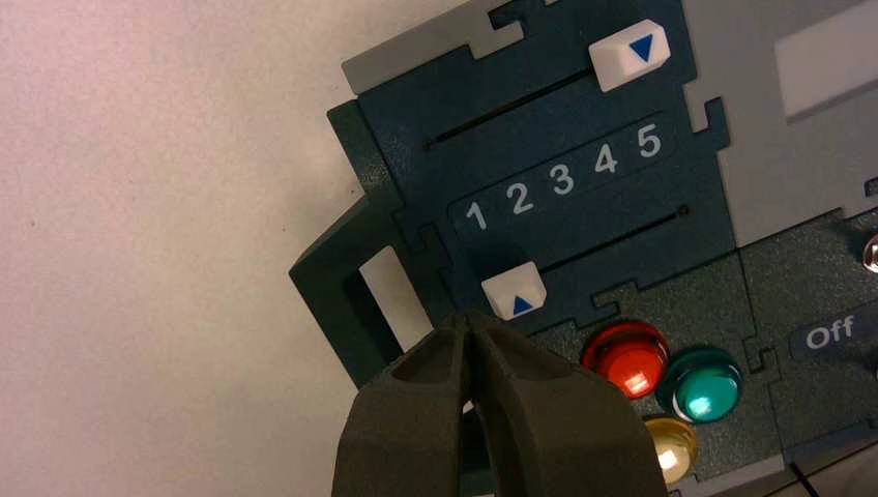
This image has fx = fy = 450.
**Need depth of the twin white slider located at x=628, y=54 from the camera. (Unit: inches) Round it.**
Roughly 5 in from the viewpoint.

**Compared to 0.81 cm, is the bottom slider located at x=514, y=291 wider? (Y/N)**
Y

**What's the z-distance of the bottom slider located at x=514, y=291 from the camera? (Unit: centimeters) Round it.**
The bottom slider located at x=514, y=291 sits about 14 cm away.

